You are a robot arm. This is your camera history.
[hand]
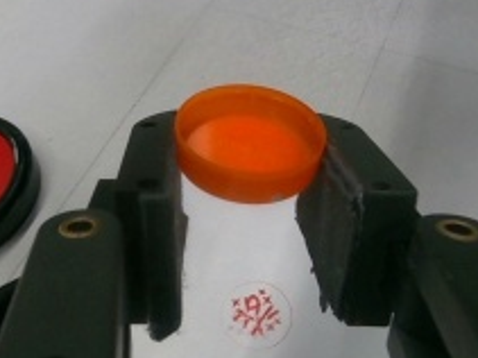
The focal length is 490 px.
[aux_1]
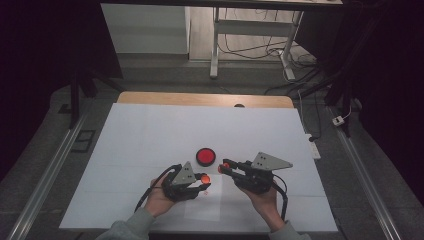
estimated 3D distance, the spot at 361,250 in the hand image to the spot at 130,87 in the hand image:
18.0 cm
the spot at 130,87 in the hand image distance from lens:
23.0 cm
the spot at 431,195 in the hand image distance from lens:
19.4 cm
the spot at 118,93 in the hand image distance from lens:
22.8 cm
